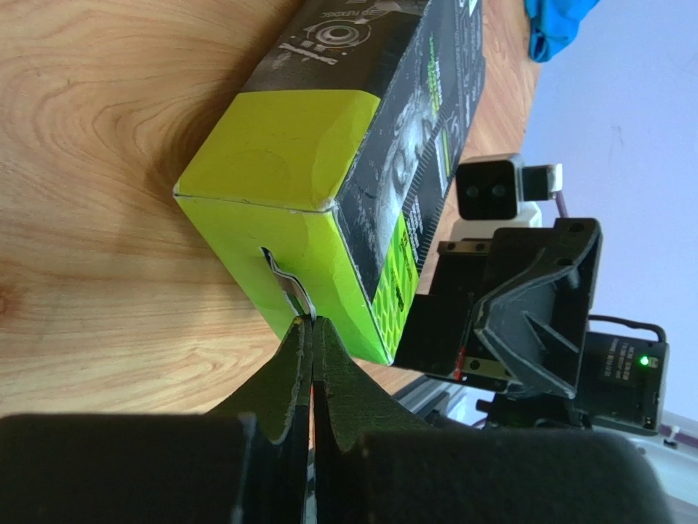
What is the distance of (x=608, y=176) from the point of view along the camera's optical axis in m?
0.770

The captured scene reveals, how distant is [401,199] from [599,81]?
757mm

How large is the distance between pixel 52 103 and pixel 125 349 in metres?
0.081

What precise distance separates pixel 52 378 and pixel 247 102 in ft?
0.345

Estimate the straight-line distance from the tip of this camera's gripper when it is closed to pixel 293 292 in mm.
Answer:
14

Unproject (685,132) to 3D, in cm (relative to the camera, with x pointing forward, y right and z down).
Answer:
(73.3, 49.7, -19.3)

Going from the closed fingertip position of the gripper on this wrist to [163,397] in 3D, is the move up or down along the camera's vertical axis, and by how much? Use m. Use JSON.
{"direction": "down", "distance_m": 0.032}

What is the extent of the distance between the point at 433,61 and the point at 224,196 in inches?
4.16

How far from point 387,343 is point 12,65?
0.143 m

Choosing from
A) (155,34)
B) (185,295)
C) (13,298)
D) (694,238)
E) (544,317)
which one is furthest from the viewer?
(694,238)

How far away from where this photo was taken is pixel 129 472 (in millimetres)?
30

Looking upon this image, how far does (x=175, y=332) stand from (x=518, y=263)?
198 mm

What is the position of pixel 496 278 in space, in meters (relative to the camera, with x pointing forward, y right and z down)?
(0.285, 0.087, 0.010)

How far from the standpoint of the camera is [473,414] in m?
0.730

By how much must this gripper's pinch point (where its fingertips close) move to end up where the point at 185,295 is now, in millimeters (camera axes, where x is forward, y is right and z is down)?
(27, -51, -8)

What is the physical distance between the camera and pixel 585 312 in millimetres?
249

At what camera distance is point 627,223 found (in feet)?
2.492

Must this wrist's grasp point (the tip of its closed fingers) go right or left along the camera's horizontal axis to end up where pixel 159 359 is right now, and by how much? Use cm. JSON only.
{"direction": "left", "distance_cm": 5.9}

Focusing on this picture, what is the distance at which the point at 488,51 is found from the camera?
1.560 ft

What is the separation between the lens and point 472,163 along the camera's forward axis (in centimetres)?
32.5

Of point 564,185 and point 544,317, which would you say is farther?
point 564,185

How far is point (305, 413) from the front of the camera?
0.077 meters

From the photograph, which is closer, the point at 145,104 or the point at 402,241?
the point at 145,104

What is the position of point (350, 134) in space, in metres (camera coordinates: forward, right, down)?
(0.137, 0.000, -0.037)

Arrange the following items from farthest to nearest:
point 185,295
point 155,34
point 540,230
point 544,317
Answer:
point 540,230, point 544,317, point 185,295, point 155,34

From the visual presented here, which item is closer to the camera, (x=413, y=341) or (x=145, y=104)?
(x=145, y=104)

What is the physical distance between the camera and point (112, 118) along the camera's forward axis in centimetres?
13.2
